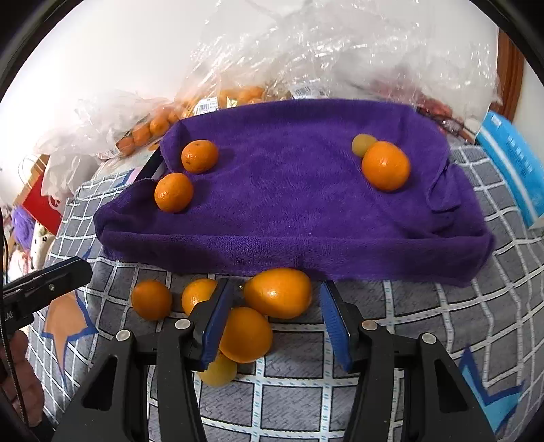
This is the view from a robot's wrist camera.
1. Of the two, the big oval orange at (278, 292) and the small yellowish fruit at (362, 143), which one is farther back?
the small yellowish fruit
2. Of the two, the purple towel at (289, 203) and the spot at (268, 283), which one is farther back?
the purple towel at (289, 203)
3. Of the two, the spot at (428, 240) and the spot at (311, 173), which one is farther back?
the spot at (311, 173)
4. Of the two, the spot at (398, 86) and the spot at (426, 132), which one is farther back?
the spot at (398, 86)
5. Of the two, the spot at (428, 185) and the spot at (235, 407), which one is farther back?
the spot at (428, 185)
